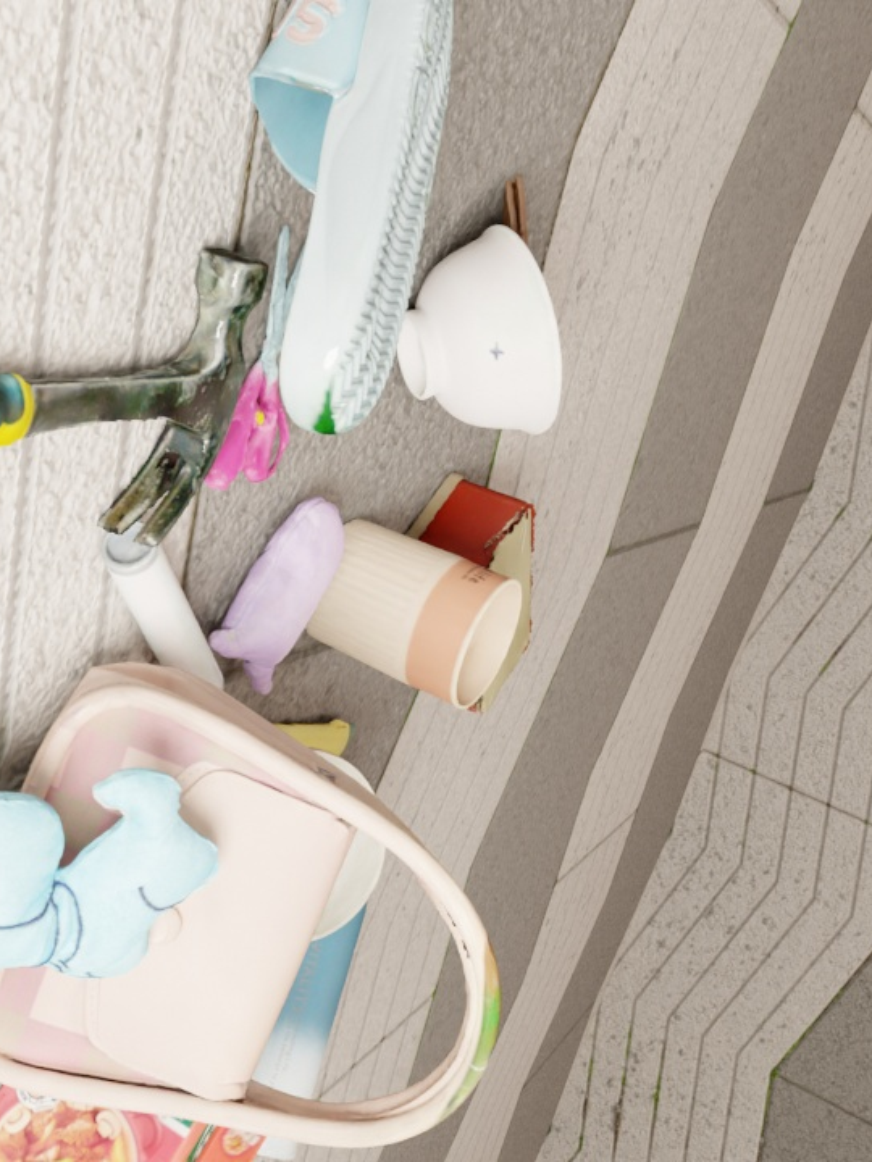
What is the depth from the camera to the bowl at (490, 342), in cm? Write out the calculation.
Edge pixels: (494, 224), (494, 429)
Physical size across the view ≈ 11.4 cm
Size in the image = 429 - 224 = 205 px
Focal length ≈ 1480 px
Distance from the camera = focal length × physical size / size in the image = 1480 × 11.4 / 205 = 82.3 cm
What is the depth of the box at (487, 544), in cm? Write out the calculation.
Edge pixels: (447, 475), (514, 667)
Physical size across the view ≈ 14.1 cm
Size in the image = √((514 - 447)² + (667 - 475)²) = 203 px
Distance from the camera = focal length × physical size / size in the image = 1480 × 14.1 / 203 = 102.8 cm
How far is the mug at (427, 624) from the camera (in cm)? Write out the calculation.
Edge pixels: (330, 580), (507, 654)
Physical size across the view ≈ 11.5 cm
Size in the image = √((507 - 330)² + (654 - 580)²) = 192 px
Distance from the camera = focal length × physical size / size in the image = 1480 × 11.5 / 192 = 88.6 cm
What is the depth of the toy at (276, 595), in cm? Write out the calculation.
Edge pixels: (332, 503), (240, 662)
Physical size across the view ≈ 9.9 cm
Size in the image = √((332 - 240)² + (662 - 503)²) = 184 px
Distance from the camera = focal length × physical size / size in the image = 1480 × 9.9 / 184 = 79.6 cm
